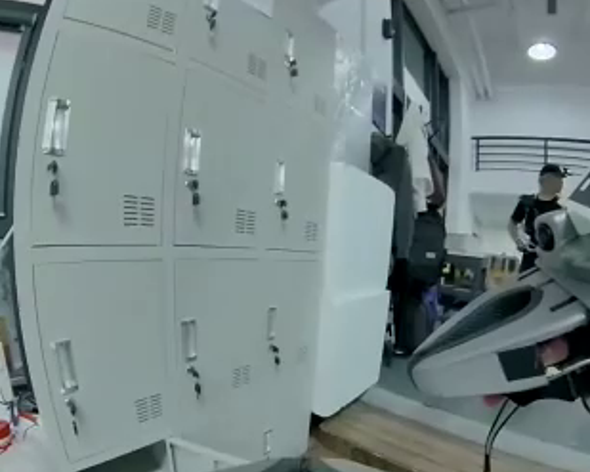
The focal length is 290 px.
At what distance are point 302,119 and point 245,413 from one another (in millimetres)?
1007

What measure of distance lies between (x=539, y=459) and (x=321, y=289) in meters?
1.258

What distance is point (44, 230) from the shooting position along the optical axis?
45.1 cm

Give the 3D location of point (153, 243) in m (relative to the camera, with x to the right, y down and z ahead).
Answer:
(-0.316, 0.006, 0.623)

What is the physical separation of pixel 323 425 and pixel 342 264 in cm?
76.7

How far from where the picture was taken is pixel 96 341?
50.4 cm

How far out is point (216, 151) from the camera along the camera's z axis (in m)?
0.757

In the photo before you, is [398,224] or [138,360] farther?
[398,224]

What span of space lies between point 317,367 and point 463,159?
622.4 centimetres

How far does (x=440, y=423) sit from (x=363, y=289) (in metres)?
0.778

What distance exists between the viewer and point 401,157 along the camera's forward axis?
181.0 cm

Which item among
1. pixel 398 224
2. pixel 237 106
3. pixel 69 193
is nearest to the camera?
pixel 69 193

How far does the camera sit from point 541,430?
0.894 meters

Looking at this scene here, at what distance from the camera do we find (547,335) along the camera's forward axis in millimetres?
106

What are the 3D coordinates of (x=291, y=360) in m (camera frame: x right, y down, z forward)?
(-0.015, 0.445, 0.974)

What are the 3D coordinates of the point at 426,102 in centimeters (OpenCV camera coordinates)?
(219.7, -238.6, 479.1)

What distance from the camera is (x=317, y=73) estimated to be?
3.523 feet

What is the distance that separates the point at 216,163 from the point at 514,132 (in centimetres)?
782.2

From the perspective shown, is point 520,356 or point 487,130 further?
point 487,130

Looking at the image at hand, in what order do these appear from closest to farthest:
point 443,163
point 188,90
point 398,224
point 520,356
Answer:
1. point 520,356
2. point 188,90
3. point 398,224
4. point 443,163

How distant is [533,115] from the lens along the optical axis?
225.91 inches

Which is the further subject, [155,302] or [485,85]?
[485,85]

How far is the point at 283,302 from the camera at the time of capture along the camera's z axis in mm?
946
